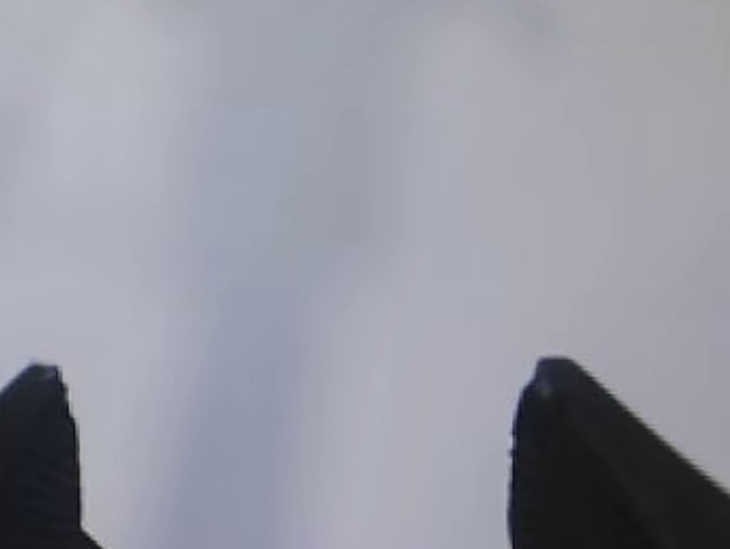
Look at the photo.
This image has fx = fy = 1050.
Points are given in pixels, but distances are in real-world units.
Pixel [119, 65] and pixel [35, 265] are 7.4 cm apart.
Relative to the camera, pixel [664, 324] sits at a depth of 38.0 cm.
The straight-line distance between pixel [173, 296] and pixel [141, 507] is 7.2 cm.
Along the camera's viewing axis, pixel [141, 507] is 36.6 cm out.
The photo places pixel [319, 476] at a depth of 37.2 cm.
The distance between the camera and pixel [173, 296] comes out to 36.2 cm.
